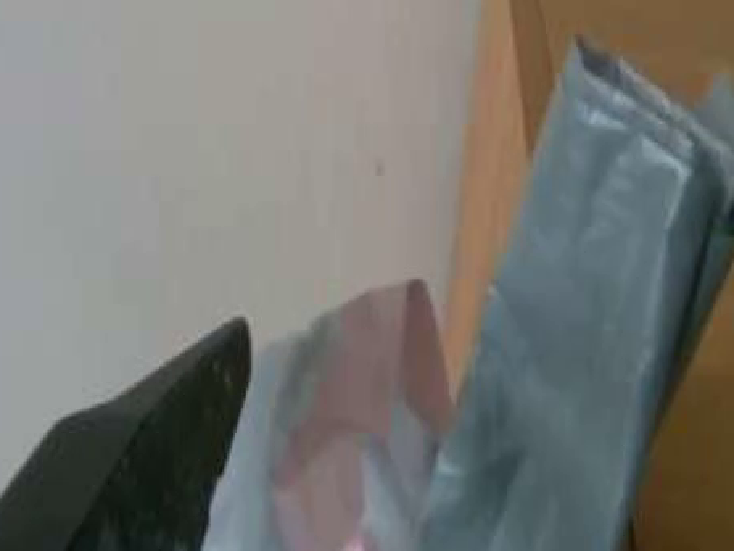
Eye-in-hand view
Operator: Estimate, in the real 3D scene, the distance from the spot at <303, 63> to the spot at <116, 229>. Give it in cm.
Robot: 14.8 cm or so.
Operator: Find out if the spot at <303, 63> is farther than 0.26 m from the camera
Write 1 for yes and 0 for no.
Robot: 1
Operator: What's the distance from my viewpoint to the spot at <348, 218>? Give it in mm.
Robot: Estimated at 499 mm.
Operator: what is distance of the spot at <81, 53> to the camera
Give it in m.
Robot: Around 0.464 m.
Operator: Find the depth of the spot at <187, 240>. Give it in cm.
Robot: It's about 51.7 cm away.
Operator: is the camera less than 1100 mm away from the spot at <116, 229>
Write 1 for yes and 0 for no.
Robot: 1
